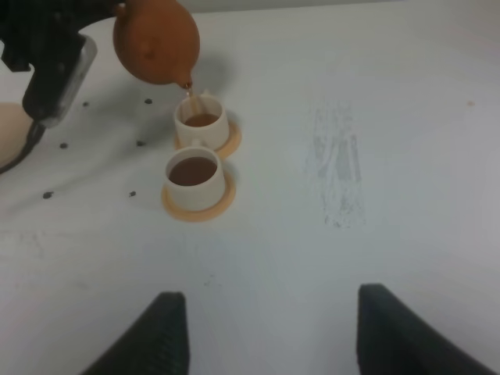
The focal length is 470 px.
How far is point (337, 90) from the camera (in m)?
0.56
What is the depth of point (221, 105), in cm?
49.2
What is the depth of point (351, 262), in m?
0.40
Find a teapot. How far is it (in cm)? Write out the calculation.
Pixel: (157, 41)
Edge pixels: (113, 44), (199, 44)
Span in pixels = 199 − 113 = 86 px
True span ≈ 7.3 cm
Depth = focal length × true span ÷ span in pixels = 470 × 7.3 ÷ 86 = 39.9 cm
